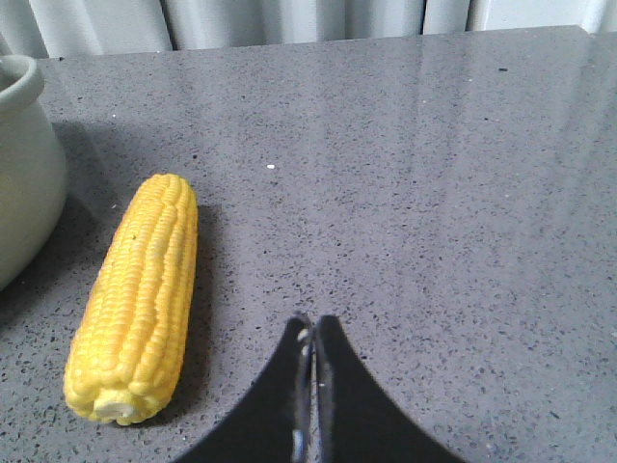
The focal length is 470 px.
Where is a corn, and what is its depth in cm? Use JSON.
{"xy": [136, 299], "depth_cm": 22.1}
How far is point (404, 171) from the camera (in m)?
0.364
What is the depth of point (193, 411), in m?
0.228
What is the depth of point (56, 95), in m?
0.495
